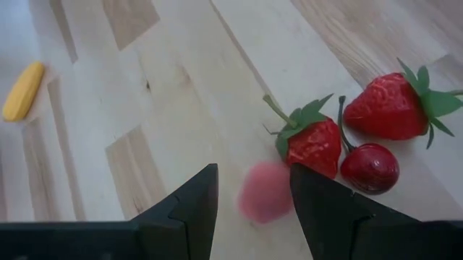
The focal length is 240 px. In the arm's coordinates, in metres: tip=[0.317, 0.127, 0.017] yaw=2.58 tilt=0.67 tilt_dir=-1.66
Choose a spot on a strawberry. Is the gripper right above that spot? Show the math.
Strawberry: at (311, 144)
Spot straight below the gripper: (266, 173)
Offset right in the image ≈ 0.026 m
Offset up in the image ≈ 0.012 m
Image right, in the arm's axes = (cos(yaw), sin(yaw)) = (cos(2.58), sin(2.58)) = (-0.846, 0.533)
Image up, in the arm's axes = (-sin(yaw), cos(yaw)) = (-0.533, -0.846)
Move = offset right · image right + offset up · image up = 0.026 · (-0.846, 0.533) + 0.012 · (-0.533, -0.846) = (-0.028, 0.004) m
New position = tip + move = (0.317, 0.127) + (-0.028, 0.004) = (0.289, 0.131) m
Length of the move = √((-0.028)² + 0.004²) = 0.028 m
Lined up (within 0.02 m)? 0.028 ≥ 0.02, so no
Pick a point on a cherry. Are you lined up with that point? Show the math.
Cherry: at (370, 168)
Spot straight below the gripper: (266, 173)
Offset right in the image ≈ 0.051 m
Offset up in the image ≈ 0.001 m
Image right, in the arm's axes = (cos(yaw), sin(yaw)) = (cos(2.58), sin(2.58)) = (-0.846, 0.533)
Image up, in the arm's axes = (-sin(yaw), cos(yaw)) = (-0.533, -0.846)
Move = offset right · image right + offset up · image up = 0.051 · (-0.846, 0.533) + 0.001 · (-0.533, -0.846) = (-0.044, 0.026) m
New position = tip + move = (0.317, 0.127) + (-0.044, 0.026) = (0.273, 0.153) m
Length of the move = √((-0.044)² + 0.026²) = 0.051 m
Lined up (within 0.02 m)? 0.051 ≥ 0.02, so no
